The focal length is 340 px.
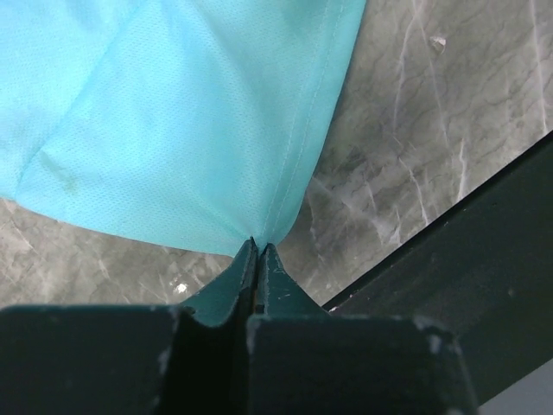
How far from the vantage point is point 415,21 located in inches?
6.20

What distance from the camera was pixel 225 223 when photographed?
0.559 feet

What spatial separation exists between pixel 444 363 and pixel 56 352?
3.6 cm

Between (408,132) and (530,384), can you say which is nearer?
(408,132)

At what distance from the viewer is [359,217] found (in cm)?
18.2

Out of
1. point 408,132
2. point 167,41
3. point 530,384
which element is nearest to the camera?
point 167,41

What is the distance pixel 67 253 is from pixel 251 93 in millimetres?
130

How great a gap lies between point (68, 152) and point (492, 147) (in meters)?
0.212

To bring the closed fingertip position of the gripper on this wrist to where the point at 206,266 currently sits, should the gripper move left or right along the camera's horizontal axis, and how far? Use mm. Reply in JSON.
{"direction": "left", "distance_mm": 32}

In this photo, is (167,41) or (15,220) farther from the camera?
(15,220)

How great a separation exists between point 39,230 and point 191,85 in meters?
0.113

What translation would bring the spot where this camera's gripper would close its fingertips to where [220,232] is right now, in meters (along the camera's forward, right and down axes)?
(0.023, -0.022, -0.006)

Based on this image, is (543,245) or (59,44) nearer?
(59,44)

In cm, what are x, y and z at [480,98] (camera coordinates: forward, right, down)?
(16.8, 10.3, -5.6)

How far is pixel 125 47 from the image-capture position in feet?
0.497

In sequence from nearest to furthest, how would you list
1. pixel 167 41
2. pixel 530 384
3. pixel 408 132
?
pixel 167 41, pixel 408 132, pixel 530 384

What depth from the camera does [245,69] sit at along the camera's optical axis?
15.4 centimetres

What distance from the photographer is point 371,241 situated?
18.6cm

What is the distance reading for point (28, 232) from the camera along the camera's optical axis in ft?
0.584

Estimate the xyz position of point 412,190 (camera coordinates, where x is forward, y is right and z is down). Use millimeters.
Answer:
(179, 73, -10)

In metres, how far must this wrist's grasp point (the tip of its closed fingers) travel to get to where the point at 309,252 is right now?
0.045

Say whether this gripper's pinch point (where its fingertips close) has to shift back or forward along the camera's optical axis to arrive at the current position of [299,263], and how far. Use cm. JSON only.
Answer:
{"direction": "forward", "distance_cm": 3.9}

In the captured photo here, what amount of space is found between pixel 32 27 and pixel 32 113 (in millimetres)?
38

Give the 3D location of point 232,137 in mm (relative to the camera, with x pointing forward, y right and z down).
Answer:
(161, -20, -35)

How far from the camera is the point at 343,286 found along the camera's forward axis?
0.192 m

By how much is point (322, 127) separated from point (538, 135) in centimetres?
11.4

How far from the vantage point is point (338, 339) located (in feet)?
0.105
